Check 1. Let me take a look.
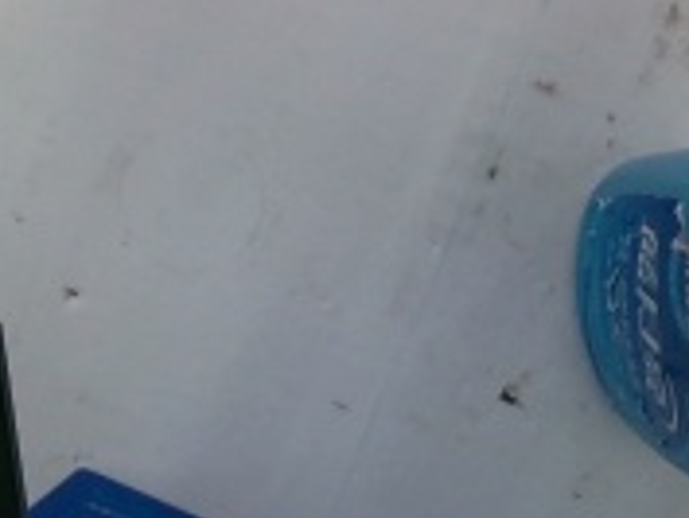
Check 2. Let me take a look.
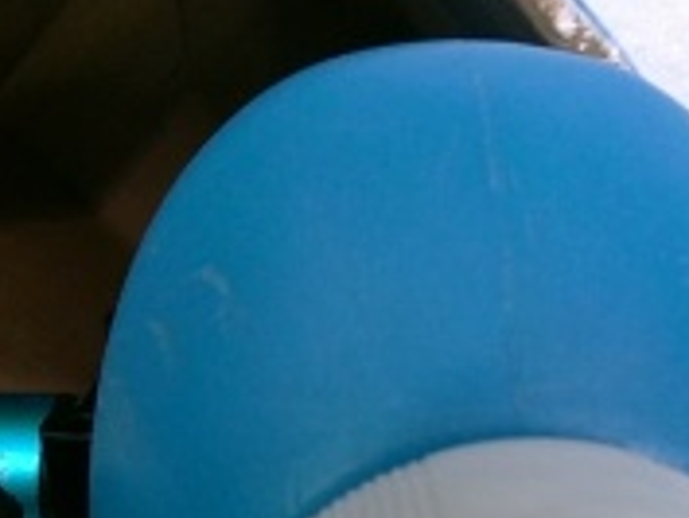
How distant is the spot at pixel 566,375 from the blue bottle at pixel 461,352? Roughly 0.010 m.
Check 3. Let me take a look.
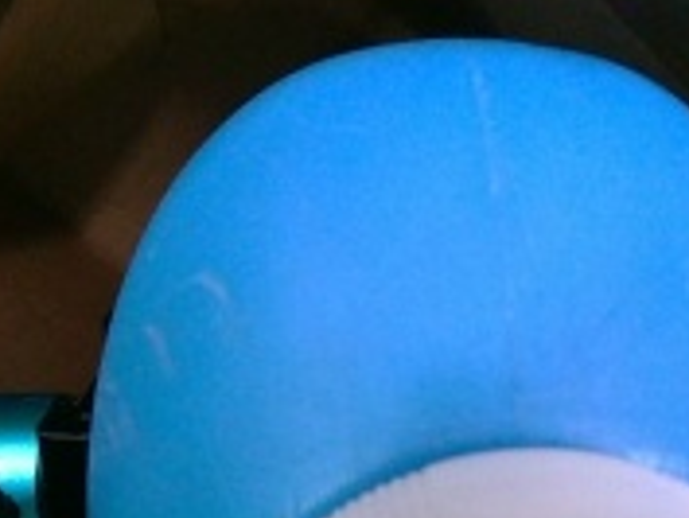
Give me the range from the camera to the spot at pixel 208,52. I'd say 0.209 m.
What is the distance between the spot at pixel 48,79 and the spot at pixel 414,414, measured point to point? I get 0.169 m.
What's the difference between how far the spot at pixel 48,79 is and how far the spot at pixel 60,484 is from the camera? Roughly 0.122 m.
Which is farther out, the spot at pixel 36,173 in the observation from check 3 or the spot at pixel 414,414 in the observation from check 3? Farther: the spot at pixel 36,173 in the observation from check 3
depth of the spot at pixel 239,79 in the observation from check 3 The depth is 0.211 m.
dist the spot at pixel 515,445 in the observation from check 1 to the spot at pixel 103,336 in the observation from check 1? ~0.148 m
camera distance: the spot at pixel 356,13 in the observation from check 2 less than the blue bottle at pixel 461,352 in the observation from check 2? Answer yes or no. no
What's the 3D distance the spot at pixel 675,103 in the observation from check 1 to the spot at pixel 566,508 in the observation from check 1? About 0.140 m.
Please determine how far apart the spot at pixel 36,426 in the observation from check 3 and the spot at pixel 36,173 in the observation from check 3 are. The distance is about 0.140 m.
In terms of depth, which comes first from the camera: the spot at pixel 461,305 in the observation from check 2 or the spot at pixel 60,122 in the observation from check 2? The spot at pixel 461,305 in the observation from check 2, I think.
